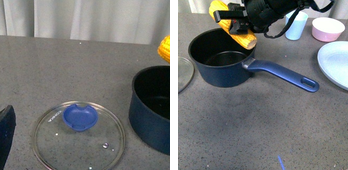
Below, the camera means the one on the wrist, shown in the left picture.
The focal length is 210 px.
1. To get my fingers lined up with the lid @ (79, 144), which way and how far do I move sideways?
Around 0.6 centimetres left.
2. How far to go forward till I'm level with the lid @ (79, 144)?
It's 18.1 centimetres.
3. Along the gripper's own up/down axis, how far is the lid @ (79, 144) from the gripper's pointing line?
Around 23.2 centimetres down, I think.
